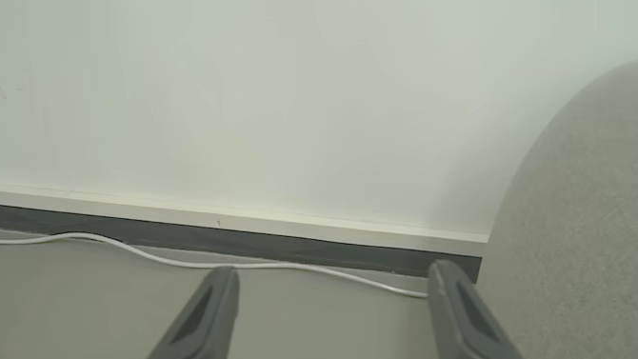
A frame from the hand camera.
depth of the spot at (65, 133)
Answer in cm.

Somewhere near 58.8 cm.

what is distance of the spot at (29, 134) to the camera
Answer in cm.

It's 60.0 cm away.

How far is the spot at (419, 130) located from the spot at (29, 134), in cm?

About 47.8 cm, straight-line.

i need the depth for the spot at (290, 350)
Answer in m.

About 0.503 m.

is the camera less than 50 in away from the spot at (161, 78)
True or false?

true

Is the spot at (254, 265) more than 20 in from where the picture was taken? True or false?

true

